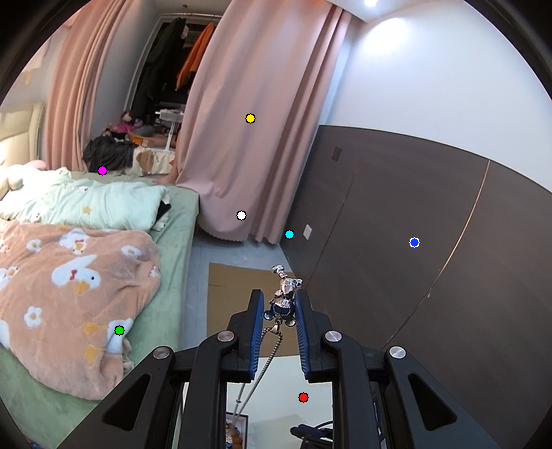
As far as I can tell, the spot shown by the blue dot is 2.4 feet from the camera.
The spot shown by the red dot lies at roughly 1.3 feet from the camera.
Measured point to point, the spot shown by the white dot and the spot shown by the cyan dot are 1.6 feet apart.
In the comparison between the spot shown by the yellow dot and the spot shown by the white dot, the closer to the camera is the spot shown by the yellow dot.
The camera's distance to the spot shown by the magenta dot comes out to 4.0 feet.
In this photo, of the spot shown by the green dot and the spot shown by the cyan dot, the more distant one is the spot shown by the cyan dot.
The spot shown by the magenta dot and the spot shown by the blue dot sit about 6.9 feet from each other.
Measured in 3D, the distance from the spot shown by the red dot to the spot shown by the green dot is 1.5 feet.
